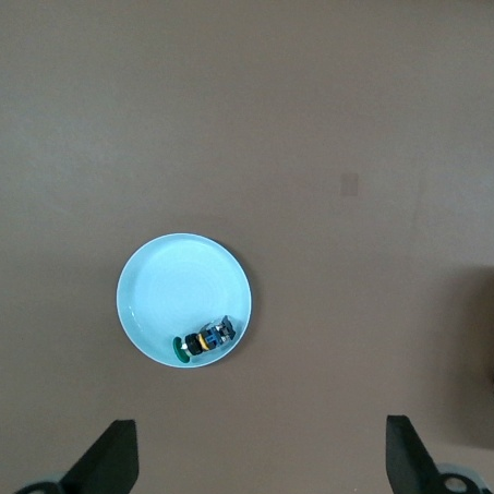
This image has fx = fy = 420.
Is the blue plate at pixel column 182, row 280 located at the right of the gripper, in this picture?
=> no
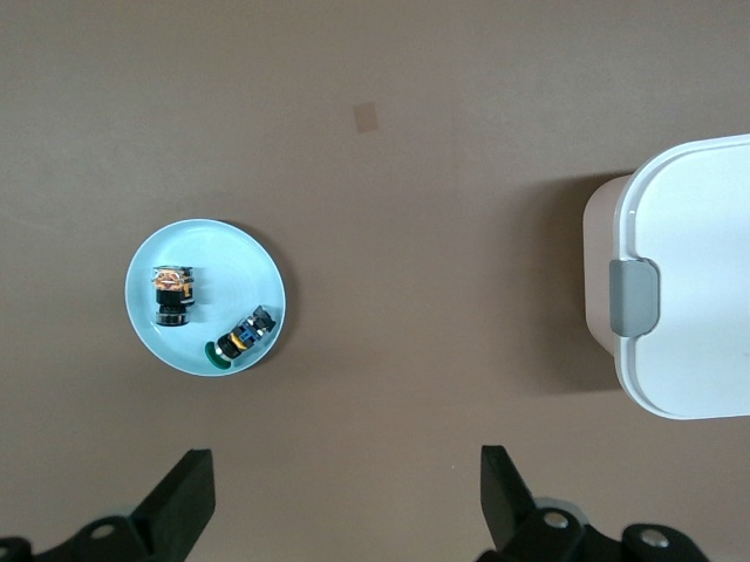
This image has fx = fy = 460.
Is the light blue plate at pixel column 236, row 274 located at the right of the gripper, in this picture?
=> no
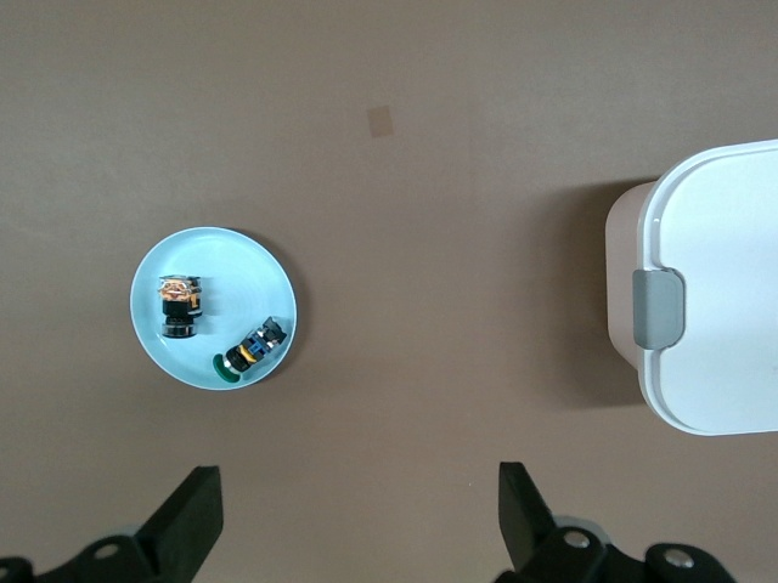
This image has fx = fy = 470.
Is the light blue plate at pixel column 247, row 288 located at the right of the gripper, in this picture?
=> no
